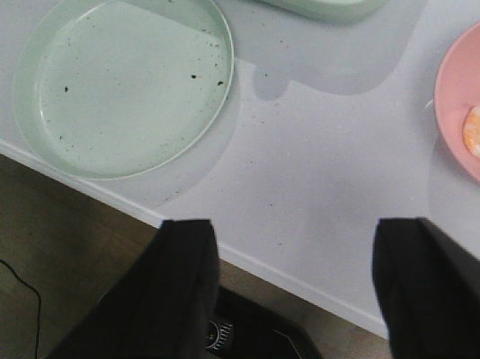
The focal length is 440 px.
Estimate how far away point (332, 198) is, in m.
0.329
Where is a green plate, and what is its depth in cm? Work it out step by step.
Position in the image: (122, 80)
Edges: (19, 127), (227, 23)
Apparent size = √((227 − 19)² + (127 − 23)²) = 233 px
Physical size ≈ 18.7 cm
Distance from the camera = focal length × physical size / apparent size = 440 × 18.7 / 233 = 35.3 cm
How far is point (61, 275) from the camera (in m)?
1.192
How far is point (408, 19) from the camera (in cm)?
36.9
